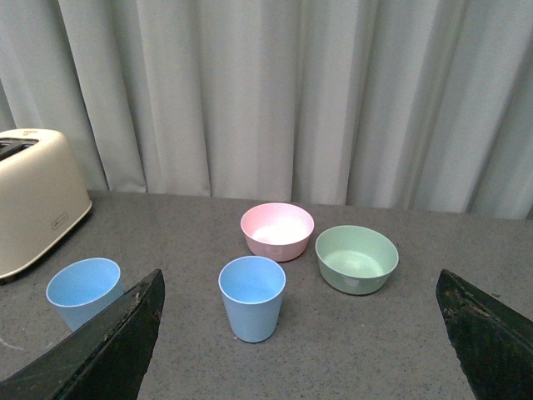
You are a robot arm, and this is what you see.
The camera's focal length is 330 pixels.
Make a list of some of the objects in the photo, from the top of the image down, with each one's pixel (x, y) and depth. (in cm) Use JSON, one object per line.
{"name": "gray curtain", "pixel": [407, 104], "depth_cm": 57.7}
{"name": "cream toaster", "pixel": [43, 193], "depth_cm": 51.7}
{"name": "pink bowl", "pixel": [279, 232], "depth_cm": 58.8}
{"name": "green bowl", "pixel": [355, 260], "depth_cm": 52.9}
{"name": "blue plastic cup", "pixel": [251, 287], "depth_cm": 43.2}
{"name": "blue plastic cup", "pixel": [81, 290], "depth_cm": 39.2}

